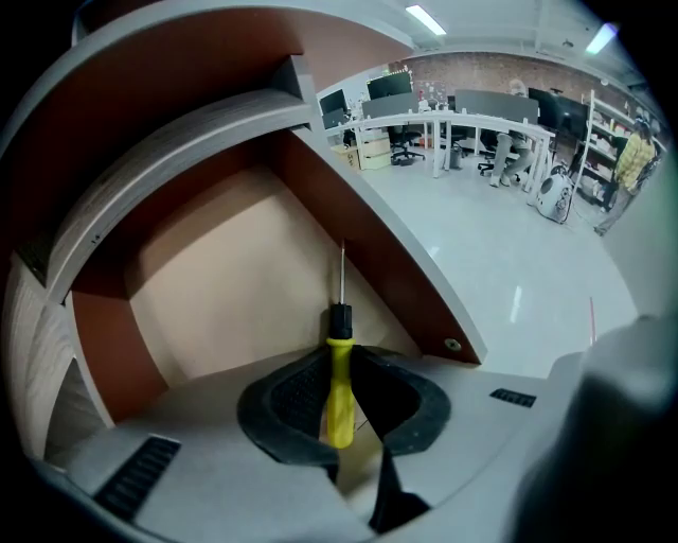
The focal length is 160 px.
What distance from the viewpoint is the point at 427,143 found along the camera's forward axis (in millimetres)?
4079

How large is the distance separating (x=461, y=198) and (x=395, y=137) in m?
2.218

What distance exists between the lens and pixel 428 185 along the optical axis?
2.015 meters

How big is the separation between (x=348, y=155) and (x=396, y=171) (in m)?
1.013

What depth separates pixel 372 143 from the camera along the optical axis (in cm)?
256.5

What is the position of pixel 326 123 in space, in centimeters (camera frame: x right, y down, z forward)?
(-22.4, -323.6, 276.9)

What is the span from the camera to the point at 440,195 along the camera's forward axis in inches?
68.71

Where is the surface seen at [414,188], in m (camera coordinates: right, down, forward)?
(1.116, -1.183, 2.009)

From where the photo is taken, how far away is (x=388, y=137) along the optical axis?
8.536ft

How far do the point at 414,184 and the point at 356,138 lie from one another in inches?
62.66

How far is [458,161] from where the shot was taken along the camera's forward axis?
2354mm

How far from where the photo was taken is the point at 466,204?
152.0cm

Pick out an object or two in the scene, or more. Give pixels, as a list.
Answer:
- drawer [221, 286]

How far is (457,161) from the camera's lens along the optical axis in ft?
7.737
